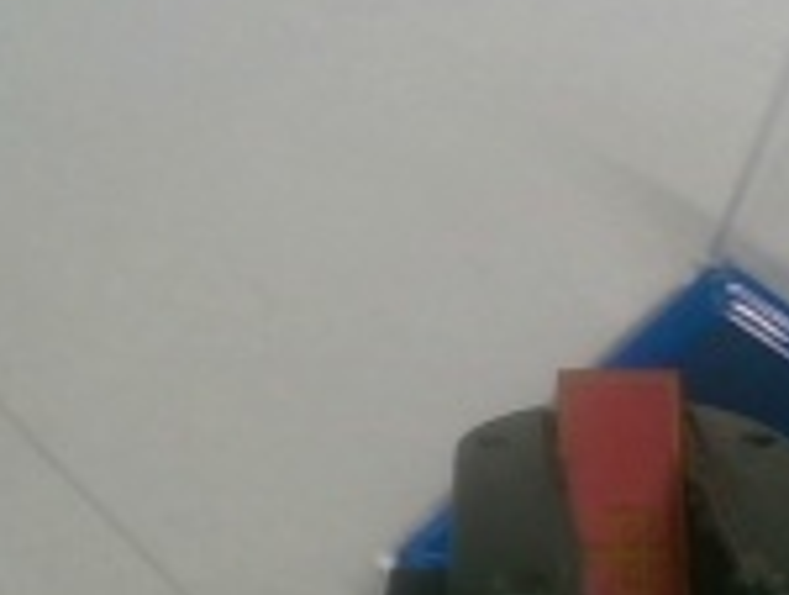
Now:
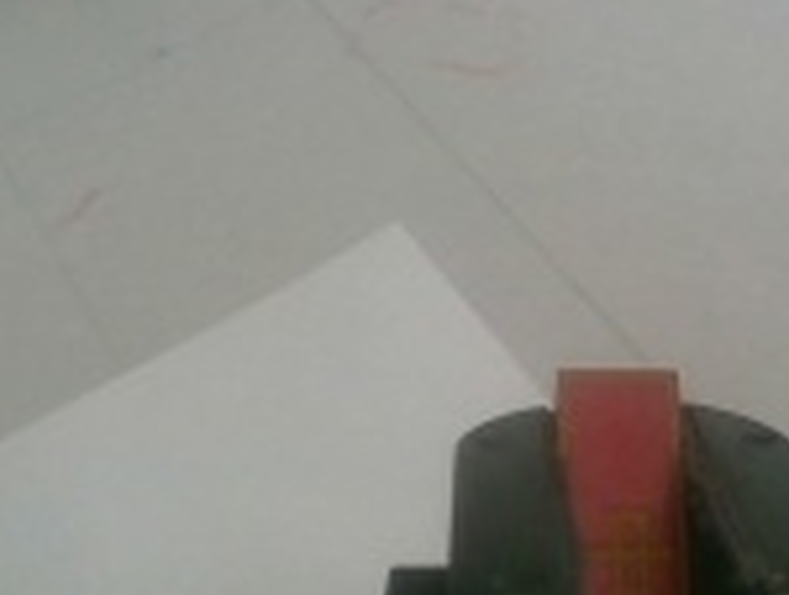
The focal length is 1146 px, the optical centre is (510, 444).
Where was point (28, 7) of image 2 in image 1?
out of view
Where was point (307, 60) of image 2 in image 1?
out of view
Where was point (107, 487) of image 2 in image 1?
out of view
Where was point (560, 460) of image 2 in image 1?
on the gripper
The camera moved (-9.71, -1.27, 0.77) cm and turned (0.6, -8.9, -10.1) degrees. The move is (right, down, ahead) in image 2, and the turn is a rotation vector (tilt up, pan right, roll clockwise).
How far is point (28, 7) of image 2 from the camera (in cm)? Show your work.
In image 1: out of view, so can't triangulate
Estimated depth: about 31.9 cm
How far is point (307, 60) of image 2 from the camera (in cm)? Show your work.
In image 1: out of view, so can't triangulate
Estimated depth: about 29.6 cm
